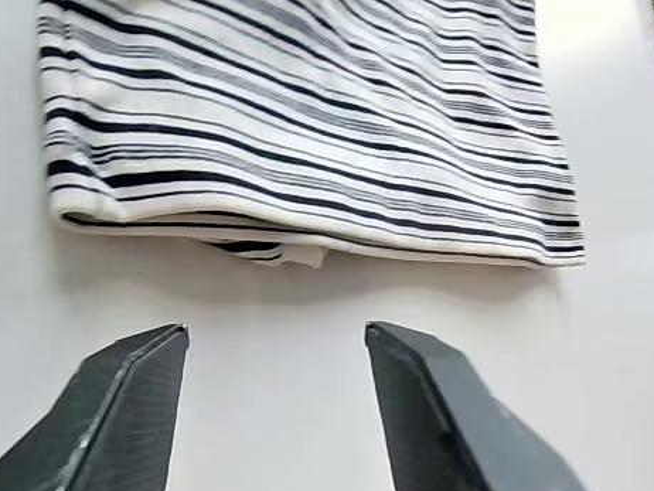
How much farther point (x=462, y=132) is than point (x=295, y=295) from the camera: 4.0 in.
In camera coordinates, point (x=81, y=336) has a depth of 4.8 in.
The range from the camera to point (x=272, y=371) is 6.2 in.
